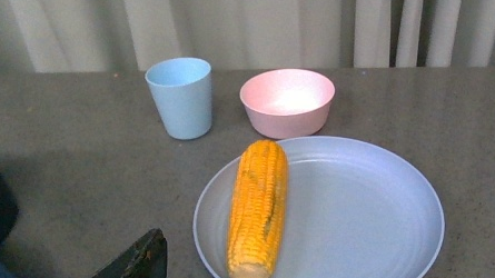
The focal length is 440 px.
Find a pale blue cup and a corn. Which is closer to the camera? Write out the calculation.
Pale blue cup: at (186, 115), depth ~ 52.2 cm
Corn: at (258, 206), depth ~ 37.8 cm
Depths: 37.8 < 52.2
Closer to the camera: corn
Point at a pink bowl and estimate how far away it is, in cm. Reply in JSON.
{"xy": [287, 101], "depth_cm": 60.2}
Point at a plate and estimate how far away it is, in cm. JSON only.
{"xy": [364, 222], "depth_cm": 41.8}
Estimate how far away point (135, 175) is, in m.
0.491
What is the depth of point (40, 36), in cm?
68.1
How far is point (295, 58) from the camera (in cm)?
70.1
